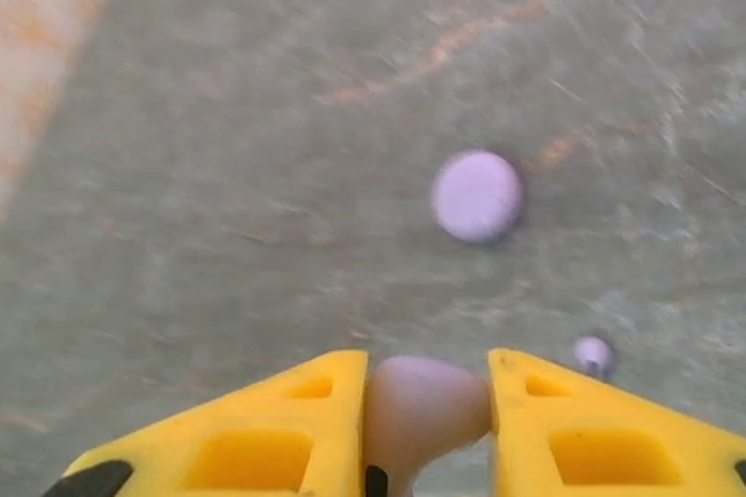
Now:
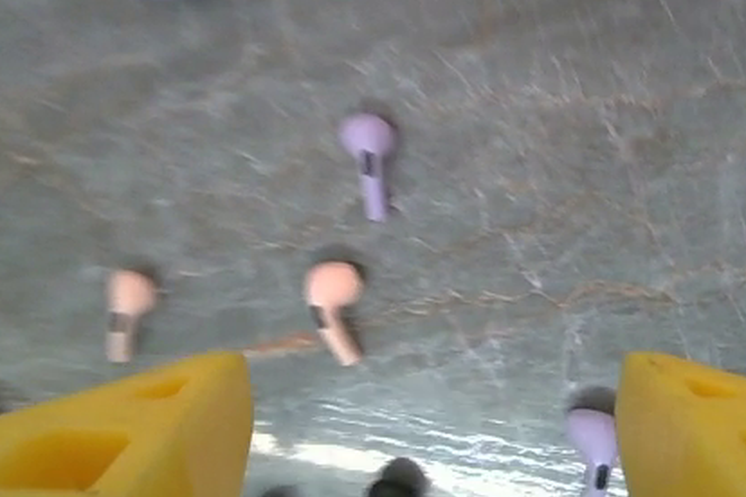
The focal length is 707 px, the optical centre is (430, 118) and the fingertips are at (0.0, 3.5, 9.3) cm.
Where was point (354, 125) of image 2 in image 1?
[585, 343]
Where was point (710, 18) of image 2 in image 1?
out of view
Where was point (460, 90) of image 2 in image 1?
[662, 332]
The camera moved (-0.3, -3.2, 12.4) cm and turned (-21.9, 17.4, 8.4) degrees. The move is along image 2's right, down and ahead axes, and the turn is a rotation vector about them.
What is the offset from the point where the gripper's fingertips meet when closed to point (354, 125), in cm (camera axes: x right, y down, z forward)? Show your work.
Match in image 1: (585, 343)
Lens distortion: small
With the camera's turn undone = (585, 343) rotated by (21.9, -17.4, -8.4) degrees = (374, 55)
Parallax in y = 55 - 125 = -70 px
Pixels from centre = 55 - 118 = -63 px
Depth = (focal length * move down - pixels from centre * move ahead) / parallax = (707 * (-3.2) - (-63) * 12.4) / (-70) = (-2262.4 - (-781.2)) / (-70) = -1481.2 / (-70) = 21.2 cm
Right of the camera = (x - centre x) * depth / focal length = (354 - 430) * 21.2 / 707 = -2.3 cm
Down from the camera = (y - centre y) * depth / focal length = (125 - 118) * 21.2 / 707 = 0.2 cm
From the fingertips = (right, down, depth) - fingertips = (-2.3, 0.2, 21.2) - (0.0, 3.5, 9.3) = (-2.3, -3.3, 11.9) cm
Would the fingertips close on that exact spot? no
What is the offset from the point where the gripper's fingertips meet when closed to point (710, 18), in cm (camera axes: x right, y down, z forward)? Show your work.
Match in image 1: out of view, so can't triangulate
Depth by eye ~ 19.7 cm
Right of the camera = (x - centre x) * depth / focal length = (710 - 430) * 19.7 / 707 = 7.8 cm
Down from the camera = (y - centre y) * depth / focal length = (18 - 118) * 19.7 / 707 = -2.8 cm
From the fingertips = (right, down, depth) - fingertips = (7.8, -2.8, 19.7) - (0.0, 3.5, 9.3) = (7.8, -6.3, 10.4) cm
Would the fingertips close on that exact spot? no
